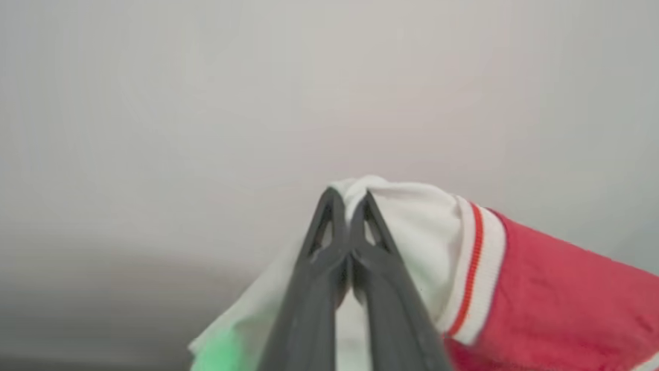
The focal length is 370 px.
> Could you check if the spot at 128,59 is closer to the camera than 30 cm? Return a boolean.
true
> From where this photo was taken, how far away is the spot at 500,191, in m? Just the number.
0.378
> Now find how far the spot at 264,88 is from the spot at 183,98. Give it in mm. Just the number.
54
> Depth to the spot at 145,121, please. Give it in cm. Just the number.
25.3
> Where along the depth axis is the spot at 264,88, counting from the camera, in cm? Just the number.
25.5
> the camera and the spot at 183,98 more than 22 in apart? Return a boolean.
false
